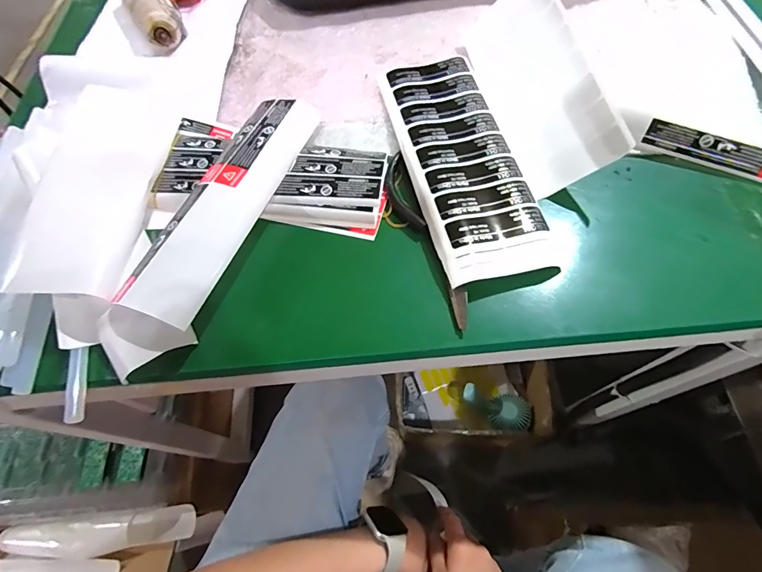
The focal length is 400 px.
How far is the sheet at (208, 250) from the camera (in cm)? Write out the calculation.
Opposite edges: (300, 100), (116, 376)
Actual size ≈ 27.8 cm
Size in pixels = √((300 - 116)² + (376 - 100)²) = 332 px
Depth = focal length · actual size / size in pixels = 400 · 27.8 / 332 = 33.5 cm
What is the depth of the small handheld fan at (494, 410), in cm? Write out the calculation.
Opposite edges: (462, 399), (532, 417)
Actual size ≈ 17.7 cm
Size in pixels = √((532 - 462)² + (417 - 399)²) = 72 px
Depth = focal length · actual size / size in pixels = 400 · 17.7 / 72 = 98.3 cm
